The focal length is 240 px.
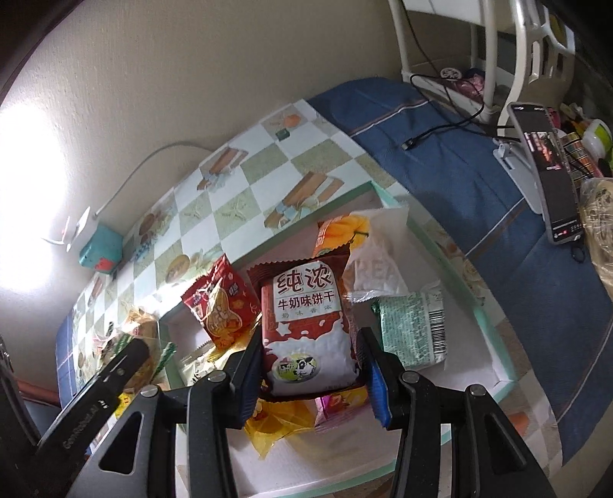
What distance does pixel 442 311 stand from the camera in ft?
0.516

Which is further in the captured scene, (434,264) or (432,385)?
(434,264)

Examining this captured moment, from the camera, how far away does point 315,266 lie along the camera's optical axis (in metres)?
0.121

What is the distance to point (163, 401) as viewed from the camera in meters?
0.061

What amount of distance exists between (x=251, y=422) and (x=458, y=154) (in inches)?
14.42

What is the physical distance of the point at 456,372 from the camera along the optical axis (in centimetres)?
15.8

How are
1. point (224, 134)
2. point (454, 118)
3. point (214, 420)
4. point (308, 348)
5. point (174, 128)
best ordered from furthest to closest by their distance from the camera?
point (224, 134) → point (174, 128) → point (454, 118) → point (308, 348) → point (214, 420)

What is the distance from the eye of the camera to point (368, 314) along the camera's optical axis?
197mm

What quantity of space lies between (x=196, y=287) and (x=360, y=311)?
0.542 ft

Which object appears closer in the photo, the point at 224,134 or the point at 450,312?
the point at 450,312

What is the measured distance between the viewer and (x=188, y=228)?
32.6cm

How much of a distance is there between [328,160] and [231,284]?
0.647 ft

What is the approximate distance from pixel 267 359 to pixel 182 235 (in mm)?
307

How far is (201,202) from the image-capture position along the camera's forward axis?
0.337 metres

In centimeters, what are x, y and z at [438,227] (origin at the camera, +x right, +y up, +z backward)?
(12.9, 4.3, -21.0)

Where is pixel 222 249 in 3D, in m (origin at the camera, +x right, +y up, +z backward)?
(-0.111, 0.027, -0.284)

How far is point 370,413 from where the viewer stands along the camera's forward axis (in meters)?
0.169

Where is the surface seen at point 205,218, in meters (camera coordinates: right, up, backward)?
(-0.156, 0.077, -0.320)

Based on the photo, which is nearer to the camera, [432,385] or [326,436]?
[432,385]

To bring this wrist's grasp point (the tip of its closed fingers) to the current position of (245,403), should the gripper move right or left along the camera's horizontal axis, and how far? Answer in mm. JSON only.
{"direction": "left", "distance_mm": 23}

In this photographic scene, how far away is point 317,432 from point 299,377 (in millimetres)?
134

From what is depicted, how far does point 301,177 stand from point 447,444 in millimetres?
332

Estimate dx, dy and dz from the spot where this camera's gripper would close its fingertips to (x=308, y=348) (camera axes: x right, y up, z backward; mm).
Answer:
(-2, 4, 35)

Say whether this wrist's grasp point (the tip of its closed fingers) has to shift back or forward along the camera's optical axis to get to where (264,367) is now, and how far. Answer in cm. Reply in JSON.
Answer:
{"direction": "back", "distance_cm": 3.7}

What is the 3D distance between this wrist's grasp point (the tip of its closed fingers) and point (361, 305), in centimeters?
8.5

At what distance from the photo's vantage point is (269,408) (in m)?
0.156

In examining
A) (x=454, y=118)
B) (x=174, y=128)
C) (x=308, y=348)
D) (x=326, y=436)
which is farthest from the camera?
(x=174, y=128)
